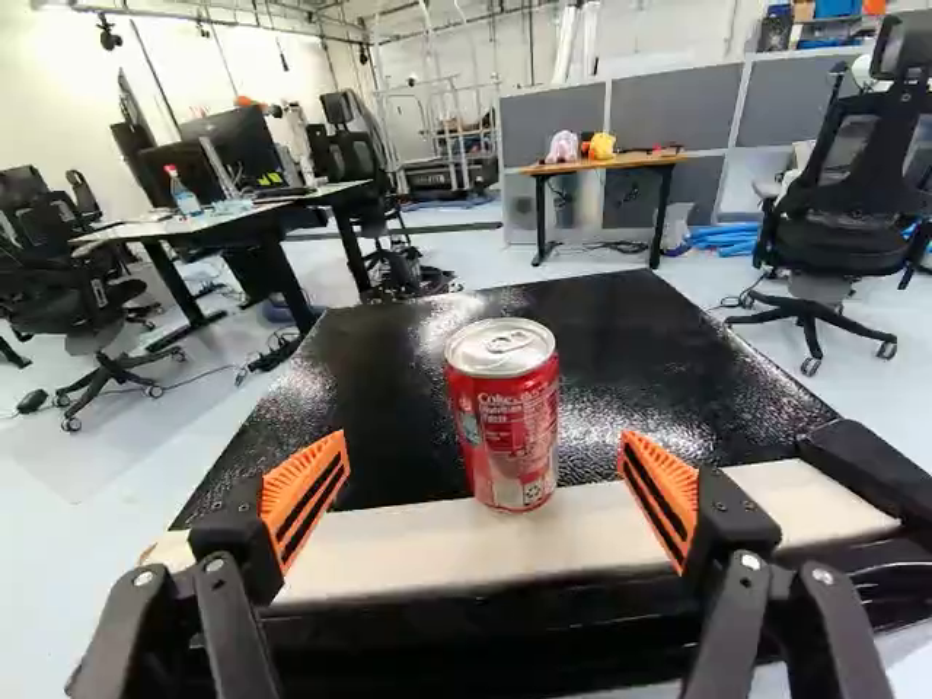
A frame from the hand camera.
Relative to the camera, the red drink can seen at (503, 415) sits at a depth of 16.4 cm.
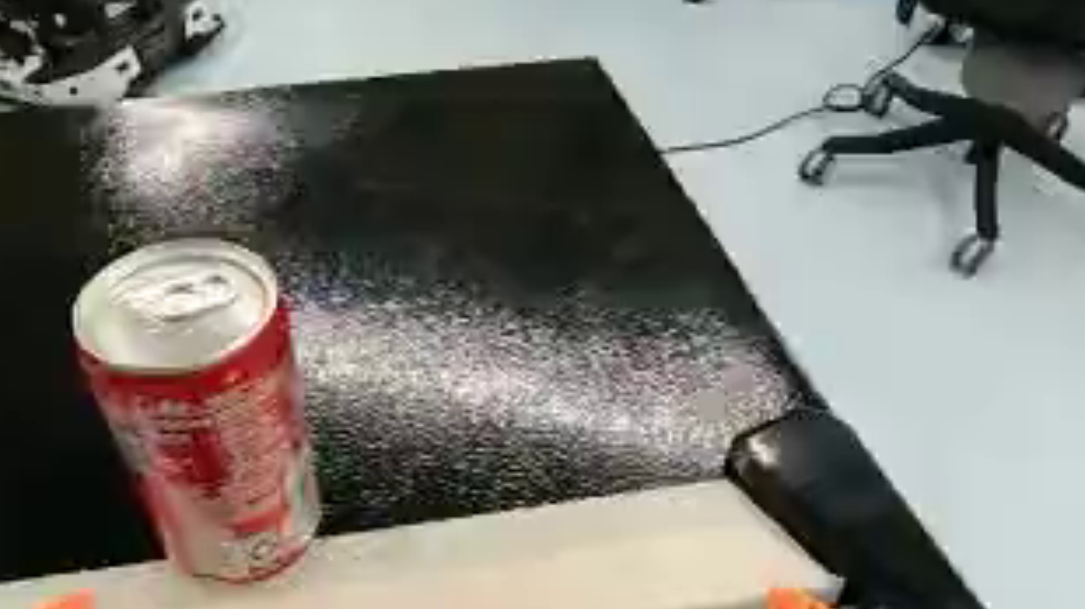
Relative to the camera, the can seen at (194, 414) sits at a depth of 22.5 cm.
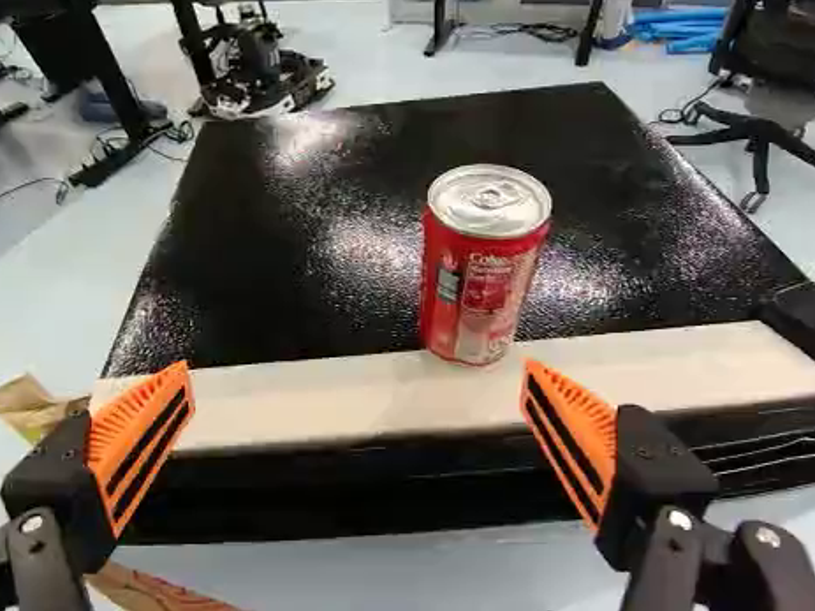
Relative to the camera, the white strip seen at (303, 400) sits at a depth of 24.4 cm.
